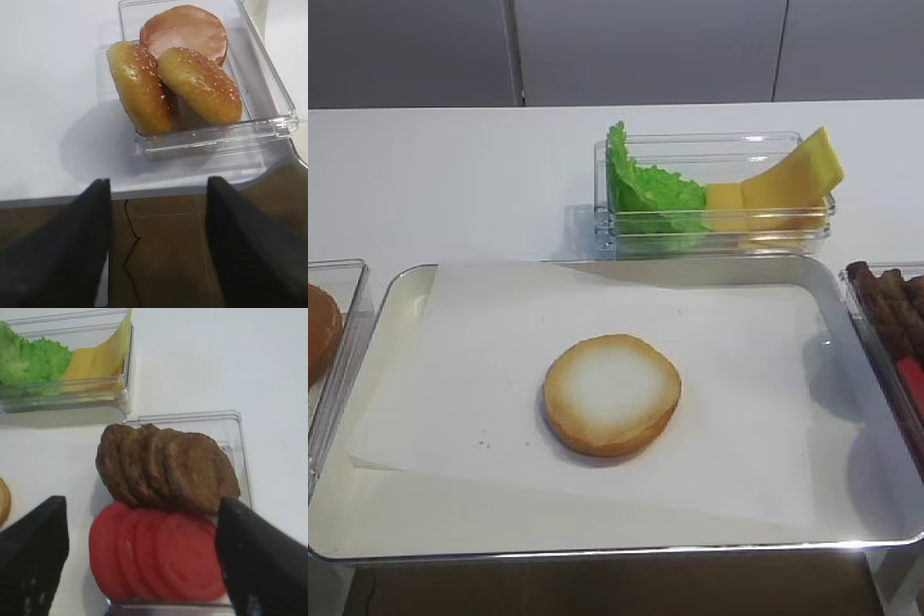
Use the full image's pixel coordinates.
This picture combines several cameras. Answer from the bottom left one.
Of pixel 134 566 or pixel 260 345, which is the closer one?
pixel 134 566

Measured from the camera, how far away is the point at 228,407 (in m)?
0.424

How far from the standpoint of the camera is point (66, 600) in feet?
1.076

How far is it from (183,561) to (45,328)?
39.6 centimetres

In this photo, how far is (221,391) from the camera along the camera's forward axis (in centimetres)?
43.9

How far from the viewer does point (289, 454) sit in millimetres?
378

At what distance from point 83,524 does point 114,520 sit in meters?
0.080

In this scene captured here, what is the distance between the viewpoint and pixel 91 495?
1.259 feet

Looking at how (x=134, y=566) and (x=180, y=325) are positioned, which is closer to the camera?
(x=134, y=566)

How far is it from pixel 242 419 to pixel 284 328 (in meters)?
0.178

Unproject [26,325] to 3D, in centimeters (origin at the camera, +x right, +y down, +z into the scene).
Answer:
(-18.9, -20.2, 48.3)

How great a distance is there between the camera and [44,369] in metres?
0.454

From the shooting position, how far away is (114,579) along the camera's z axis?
0.897ft

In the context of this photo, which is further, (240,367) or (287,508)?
(240,367)

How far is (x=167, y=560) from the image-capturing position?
289mm

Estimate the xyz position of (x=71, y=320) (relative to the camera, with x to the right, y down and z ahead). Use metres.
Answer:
(-0.126, -0.215, 0.496)
